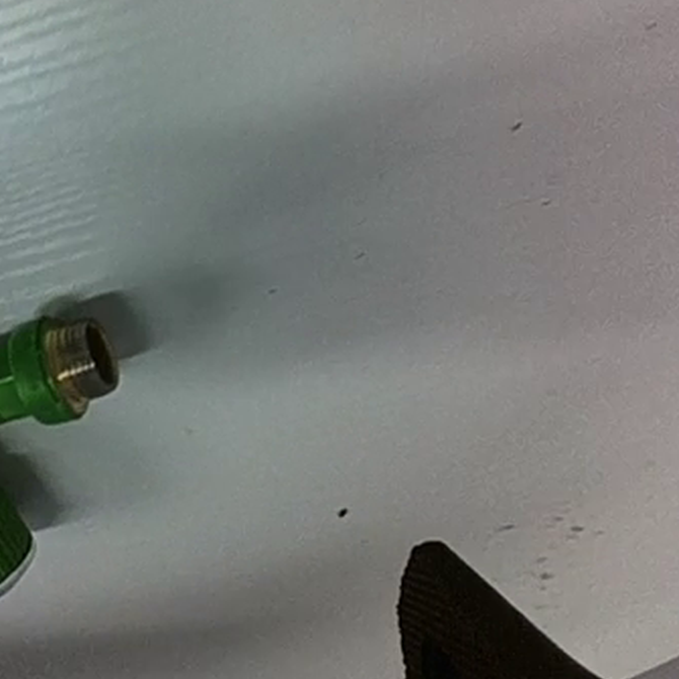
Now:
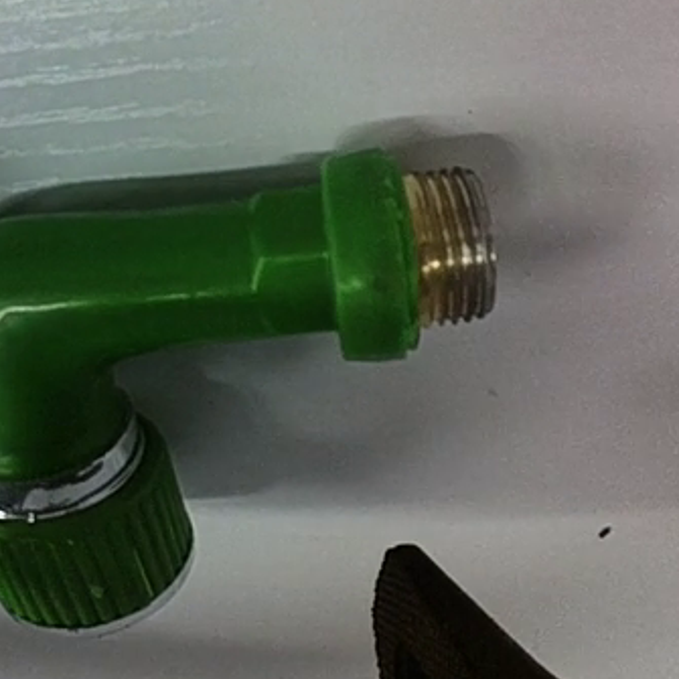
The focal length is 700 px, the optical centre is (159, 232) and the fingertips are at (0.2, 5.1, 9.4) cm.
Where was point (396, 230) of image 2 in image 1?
[36, 361]
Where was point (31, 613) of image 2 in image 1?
out of view
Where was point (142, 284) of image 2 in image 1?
out of view
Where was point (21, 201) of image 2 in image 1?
out of view
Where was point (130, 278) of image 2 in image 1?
out of view
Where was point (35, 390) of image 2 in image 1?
out of view
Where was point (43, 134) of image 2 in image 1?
out of view
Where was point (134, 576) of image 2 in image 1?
out of view
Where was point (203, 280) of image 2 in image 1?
out of view
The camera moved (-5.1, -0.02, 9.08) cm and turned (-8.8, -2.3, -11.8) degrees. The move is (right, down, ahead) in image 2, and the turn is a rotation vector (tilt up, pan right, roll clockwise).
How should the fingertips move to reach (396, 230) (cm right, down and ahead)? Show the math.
In image 1: (36, 361)
Lens distortion: small
Without the rotation = (36, 361) rotated by (8.8, 2.3, 11.8) degrees = (54, 228)
Shift in x = 54 − 396 = -342 px
Pixels from centre = 54 − 159 = -105 px
Depth = (focal length × move right − pixels from centre × move ahead) ÷ shift = (700 × (-5.1) − (-105) × 9.08) ÷ (-342) = (-3570 − (-953.4)) ÷ (-342) = -2616.6 ÷ (-342) = 7.7 cm
Right of the camera = (x − centre x) × depth ÷ focal length = (396 − 159) × 7.7 ÷ 700 = 2.6 cm
Down from the camera = (y − centre y) × depth ÷ focal length = (230 − 232) × 7.7 ÷ 700 = 0.0 cm
Offset = (right, down, depth) − fingertips = (2.6, 0.0, 7.7) − (0.2, 5.1, 9.4) = (2.4, -5.1, -1.7) cm
Between the fingers? no
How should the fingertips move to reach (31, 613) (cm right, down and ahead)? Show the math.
In image 1: out of view, so can't triangulate
Depth by eye ≈ 10.1 cm
Right of the camera ≈ -2.1 cm
Down from the camera ≈ 6.2 cm
Offset = (right, down, depth) − fingertips = (-2.1, 6.2, 10.1) − (0.2, 5.1, 9.4) = (-2.3, 1.1, 0.7) cm
Between the fingers? maybe
